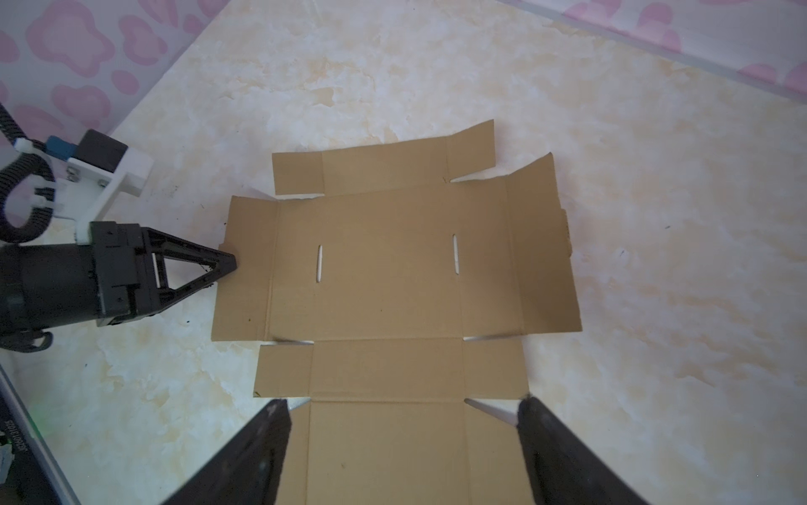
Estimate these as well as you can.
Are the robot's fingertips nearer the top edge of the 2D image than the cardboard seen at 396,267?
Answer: No.
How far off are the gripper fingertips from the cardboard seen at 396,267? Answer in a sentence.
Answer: Measured from the fingertips, the cardboard seen at 396,267 is 203 mm away.
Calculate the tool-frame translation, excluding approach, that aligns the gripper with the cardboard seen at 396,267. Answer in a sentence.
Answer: Aligning the claw with the cardboard seen at 396,267 in gripper coordinates takes 6 mm to the left and 56 mm down.
